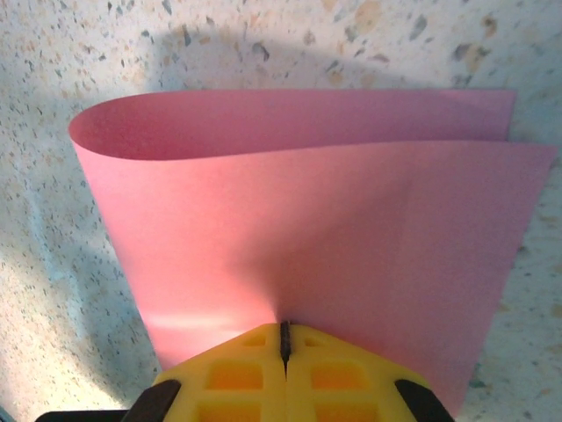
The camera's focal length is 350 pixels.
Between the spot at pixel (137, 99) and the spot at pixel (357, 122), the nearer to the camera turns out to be the spot at pixel (357, 122).
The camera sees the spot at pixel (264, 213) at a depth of 78 millimetres.
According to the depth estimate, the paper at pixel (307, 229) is 76 millimetres from the camera.
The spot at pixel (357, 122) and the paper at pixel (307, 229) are 25 millimetres apart.
